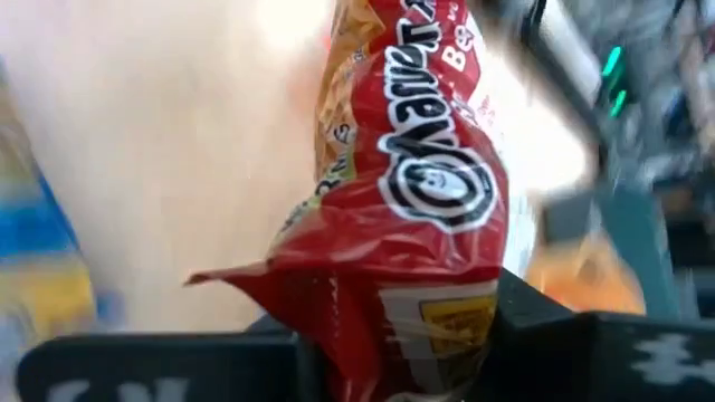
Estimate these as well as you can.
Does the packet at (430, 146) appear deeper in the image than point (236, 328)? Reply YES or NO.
NO.
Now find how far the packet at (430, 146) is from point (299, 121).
156 mm.
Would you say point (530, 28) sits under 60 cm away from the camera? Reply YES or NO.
YES.
